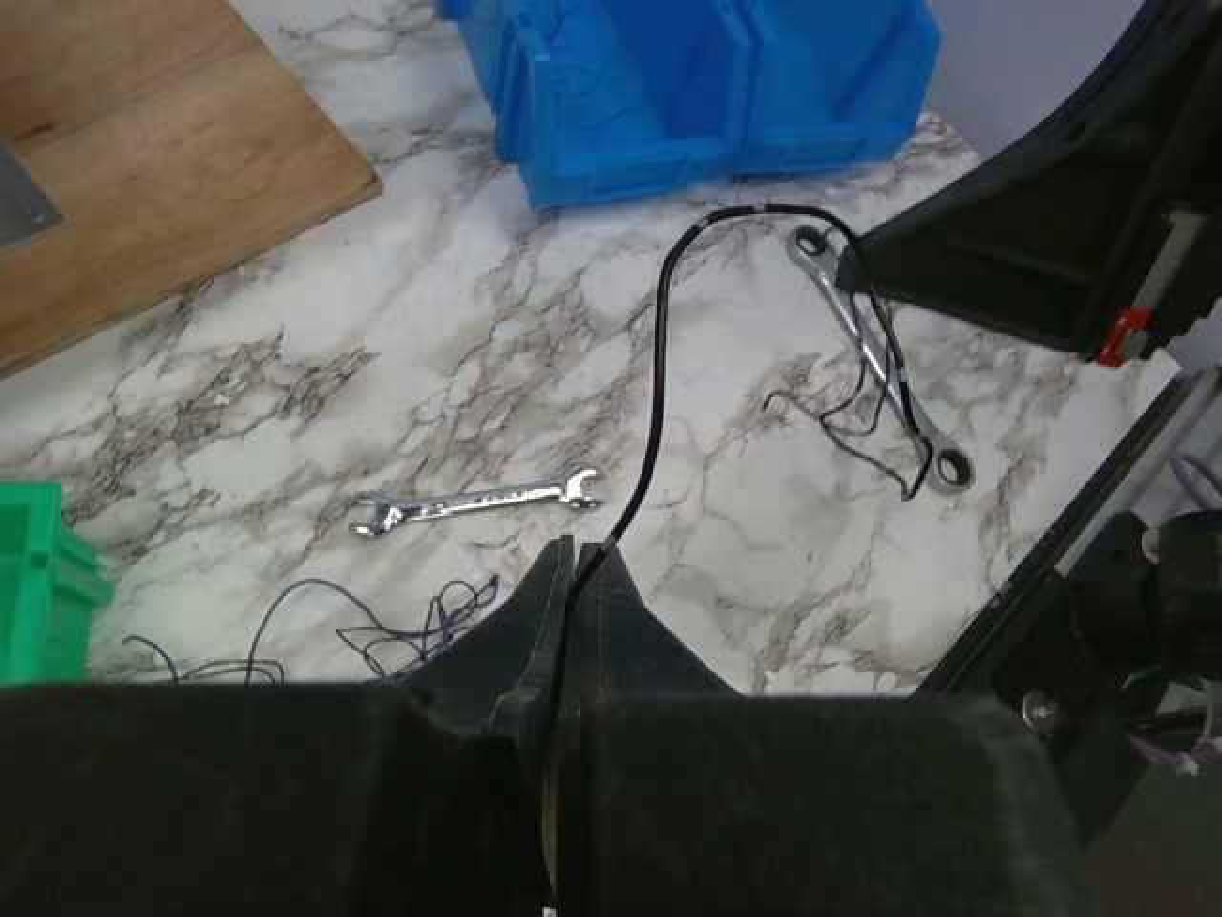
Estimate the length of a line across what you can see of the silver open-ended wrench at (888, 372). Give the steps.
Actual size ≈ 23.0 cm
Opposite edges: (801, 229), (962, 491)
Apparent size = √((962 − 801)² + (491 − 229)²) = 308 px
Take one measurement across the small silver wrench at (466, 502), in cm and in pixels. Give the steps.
Actual size ≈ 12.3 cm
Opposite edges: (373, 515), (583, 487)
Apparent size = √((583 − 373)² + (515 − 487)²) = 212 px
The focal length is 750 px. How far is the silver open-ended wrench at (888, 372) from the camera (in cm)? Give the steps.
Depth = focal length × actual size ÷ apparent size = 750 × 23.0 ÷ 308 = 56.0 cm
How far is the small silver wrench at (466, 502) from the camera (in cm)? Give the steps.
Depth = focal length × actual size ÷ apparent size = 750 × 12.3 ÷ 212 = 43.5 cm
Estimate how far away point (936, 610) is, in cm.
49.8
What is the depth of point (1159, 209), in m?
0.211
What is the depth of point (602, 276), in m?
0.521
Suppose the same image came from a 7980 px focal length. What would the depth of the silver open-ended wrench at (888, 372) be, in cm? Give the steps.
Depth = focal length × actual size ÷ apparent size = 7980 × 23.0 ÷ 308 = 595.9 cm
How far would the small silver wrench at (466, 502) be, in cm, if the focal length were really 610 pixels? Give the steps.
Depth = focal length × actual size ÷ apparent size = 610 × 12.3 ÷ 212 = 35.4 cm
